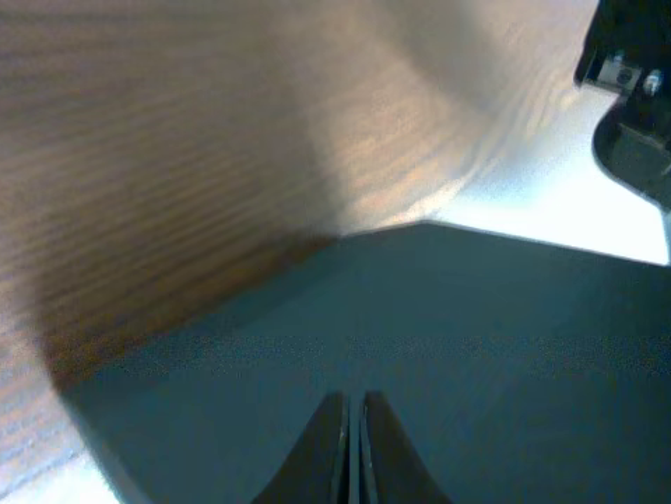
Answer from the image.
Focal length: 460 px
Tell me the distance from the camera to pixel (517, 24). (Unit: centimeters) Roughly is fine. Answer in a sentence.
=> From where the picture was taken, pixel (517, 24) is about 54 centimeters away.
How far into the scene is pixel (386, 31), counting from the camera? (Unit: centimeters) Roughly is fine. Answer in a sentence.
=> From the viewpoint of this photo, pixel (386, 31) is 39 centimeters away.
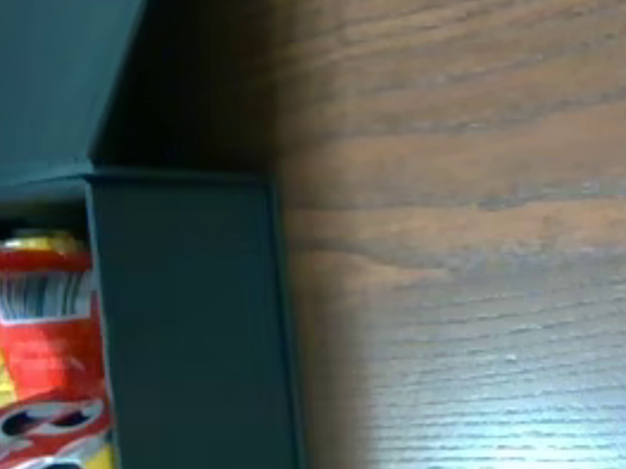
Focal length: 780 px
Tell me the distance from the camera to pixel (396, 265). (Unit: centimeters) Roughly is fine. Answer in a sentence.
=> From where the picture was taken, pixel (396, 265) is about 26 centimeters away.
How far into the scene is pixel (341, 377), counting from the camera? (Unit: centimeters) Roughly is fine. Answer in a sentence.
=> From the viewpoint of this photo, pixel (341, 377) is 28 centimeters away.
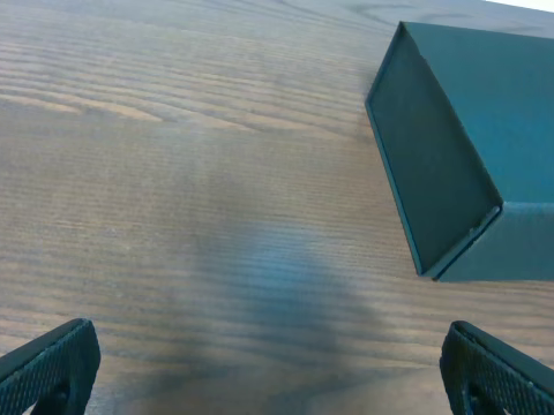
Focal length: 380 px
Tell me the distance from the camera to pixel (261, 226). (Unit: centimeters) Roughly is fine. Answer in a sentence.
=> From where the picture was taken, pixel (261, 226) is about 25 centimeters away.
How far into the scene is pixel (406, 99), counting from the camera? (Unit: centimeters) Roughly is fine. Answer in a sentence.
=> From the viewpoint of this photo, pixel (406, 99) is 28 centimeters away.
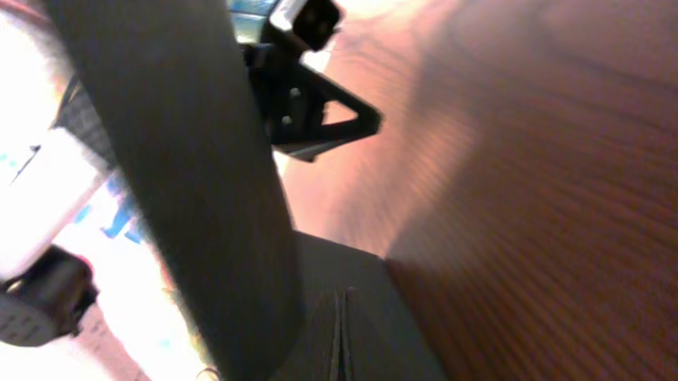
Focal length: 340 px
Tell me the distance from the camera to pixel (16, 203). (Unit: centimeters) Roughly is fine. Answer in a sentence.
=> From where the picture was taken, pixel (16, 203) is about 30 centimeters away.
How far into the scene is pixel (297, 198), counting from the camera? (Unit: centimeters) Roughly is fine. Answer in a sentence.
=> From the viewpoint of this photo, pixel (297, 198) is 71 centimeters away.
